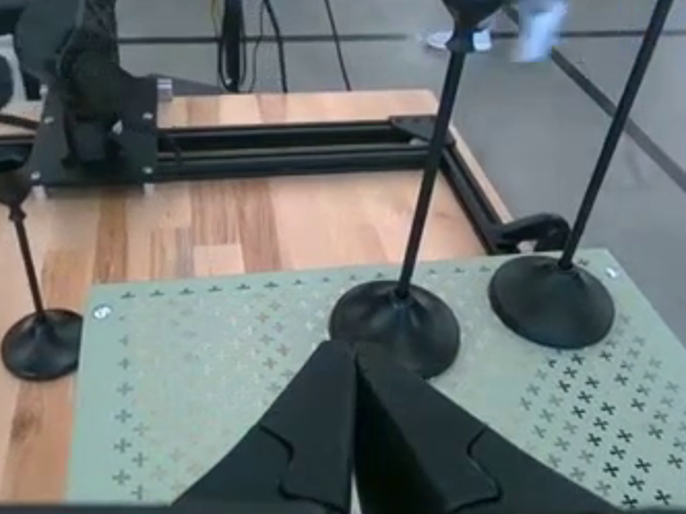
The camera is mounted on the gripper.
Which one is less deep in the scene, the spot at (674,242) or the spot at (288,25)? the spot at (674,242)
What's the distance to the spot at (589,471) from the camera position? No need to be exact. 0.31 meters
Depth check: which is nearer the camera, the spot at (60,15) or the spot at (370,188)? the spot at (60,15)
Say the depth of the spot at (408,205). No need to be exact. 0.68 meters
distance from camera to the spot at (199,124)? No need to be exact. 0.76 meters
